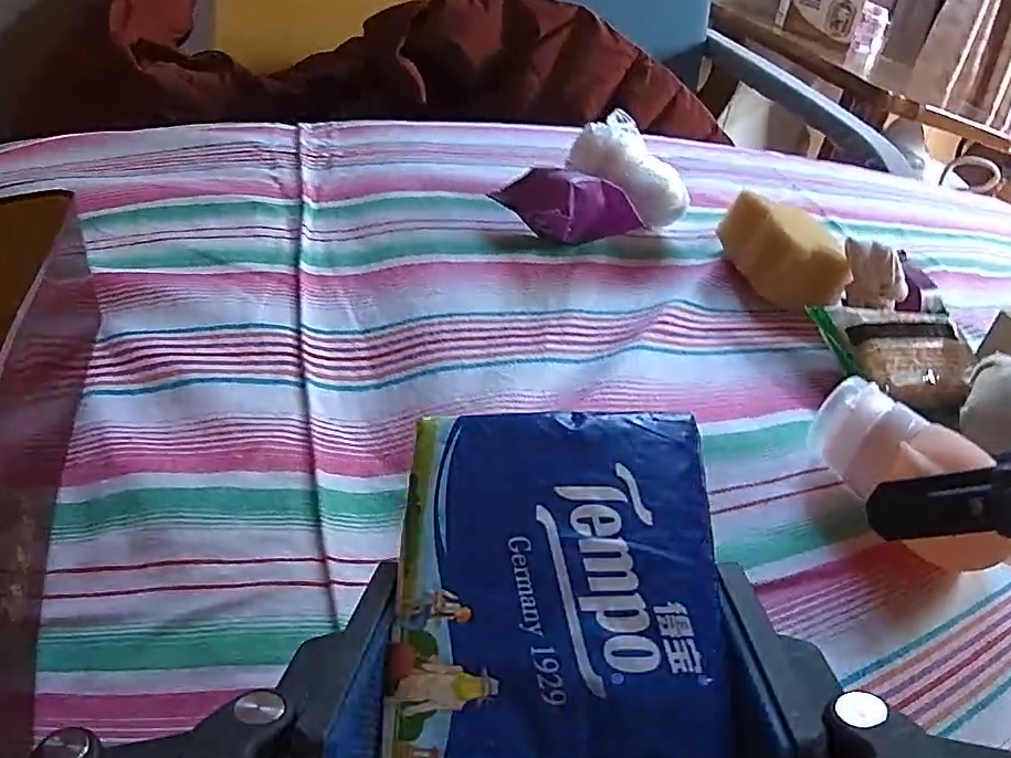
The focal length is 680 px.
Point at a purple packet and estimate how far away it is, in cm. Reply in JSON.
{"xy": [562, 204], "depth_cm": 29.6}
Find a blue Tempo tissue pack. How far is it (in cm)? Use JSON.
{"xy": [557, 649], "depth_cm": 9.3}
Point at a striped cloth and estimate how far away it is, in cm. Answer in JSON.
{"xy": [298, 290], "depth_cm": 26.0}
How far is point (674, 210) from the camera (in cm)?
34.9
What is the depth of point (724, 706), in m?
0.09
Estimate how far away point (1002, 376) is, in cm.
26.2
